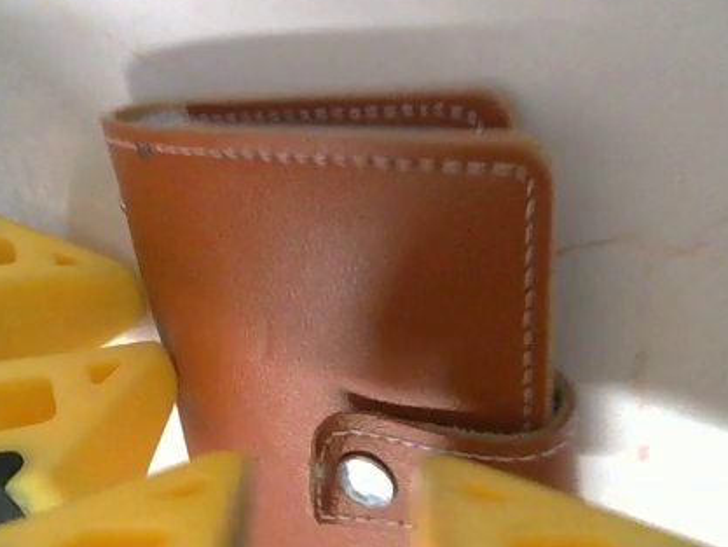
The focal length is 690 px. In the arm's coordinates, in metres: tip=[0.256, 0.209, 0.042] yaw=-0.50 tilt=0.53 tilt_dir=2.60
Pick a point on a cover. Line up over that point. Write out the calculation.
Cover: pixel (364, 481)
Spot straight below the gripper: (366, 444)
Error right in the picture ≈ 0.000 m
Error up in the picture ≈ -0.007 m
Picture right, in the arm's axes = (cos(yaw), sin(yaw)) = (cos(-0.50), sin(-0.50)) = (0.878, -0.479)
Picture up, in the arm's axes = (-sin(yaw), cos(yaw)) = (0.479, 0.878)
Move = error right · picture right + error up · picture up = 0.000 · (0.878, -0.479) + (-0.007) · (0.479, 0.878) = (-0.003, -0.006) m
New position = tip + move = (0.256, 0.209) + (-0.003, -0.006) = (0.253, 0.203) m
Distance to move = √((-0.003)² + (-0.006)²) = 0.007 m
Lined up before the move (within 0.02 m)? 0.007 < 0.02, so yes
